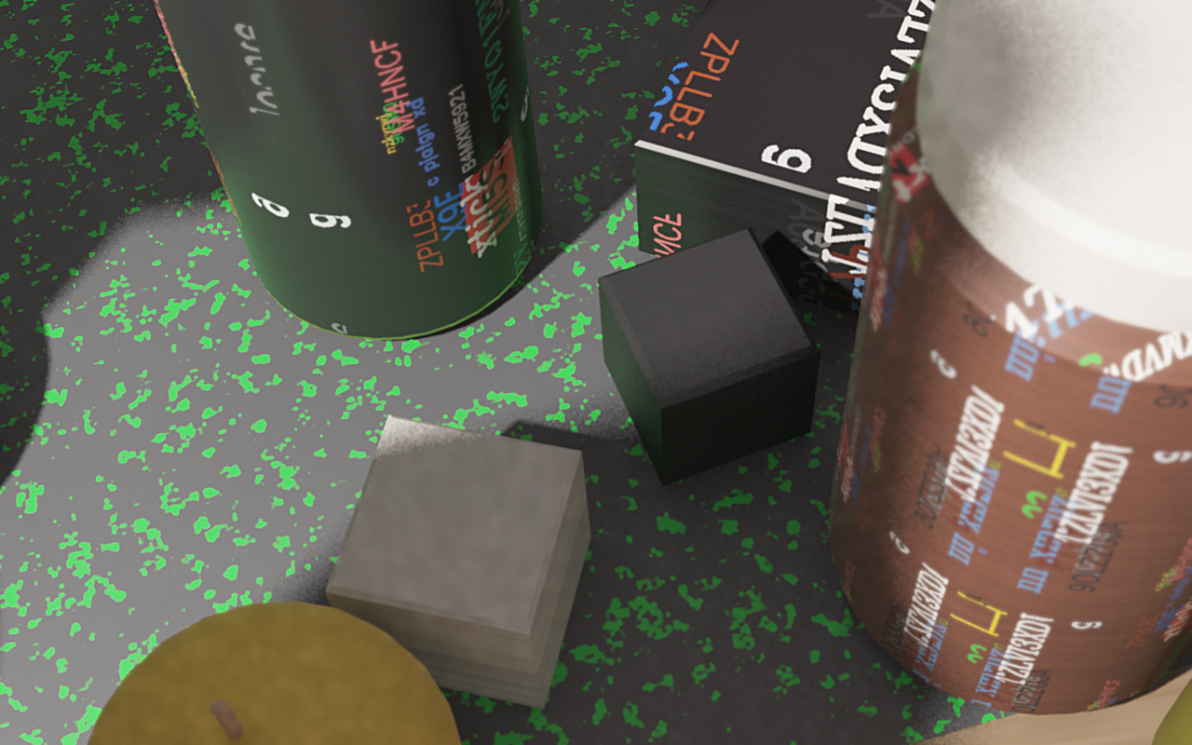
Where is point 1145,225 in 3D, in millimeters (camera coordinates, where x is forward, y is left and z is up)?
(188, -63, 17)

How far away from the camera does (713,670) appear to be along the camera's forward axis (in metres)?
0.306

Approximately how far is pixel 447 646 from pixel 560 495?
0.033m

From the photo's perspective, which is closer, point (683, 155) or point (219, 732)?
point (219, 732)

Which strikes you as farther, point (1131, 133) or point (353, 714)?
point (353, 714)

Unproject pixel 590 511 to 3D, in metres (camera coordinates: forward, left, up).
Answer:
(0.326, 0.001, -0.028)

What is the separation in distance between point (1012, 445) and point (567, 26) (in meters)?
0.209

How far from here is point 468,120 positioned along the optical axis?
0.990ft

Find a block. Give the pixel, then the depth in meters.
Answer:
[467,555], 0.281 meters

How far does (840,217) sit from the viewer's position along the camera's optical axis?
32.2 centimetres

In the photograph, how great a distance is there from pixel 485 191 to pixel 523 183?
0.017 m

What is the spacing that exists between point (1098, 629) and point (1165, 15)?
0.338 ft

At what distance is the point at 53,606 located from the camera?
320mm

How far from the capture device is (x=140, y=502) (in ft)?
1.088

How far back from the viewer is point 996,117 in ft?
0.648

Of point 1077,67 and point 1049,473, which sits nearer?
point 1077,67

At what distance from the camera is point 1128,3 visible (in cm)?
20.7

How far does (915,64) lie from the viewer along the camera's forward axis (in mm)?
229
